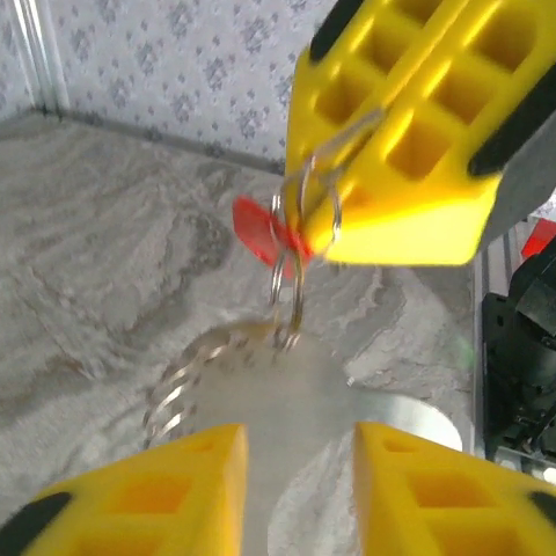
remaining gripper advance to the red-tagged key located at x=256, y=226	1.0 in.
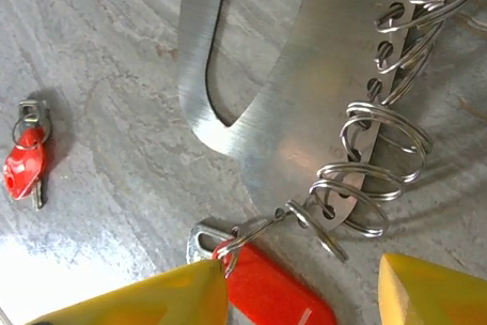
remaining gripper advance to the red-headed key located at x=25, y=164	3.9 in.
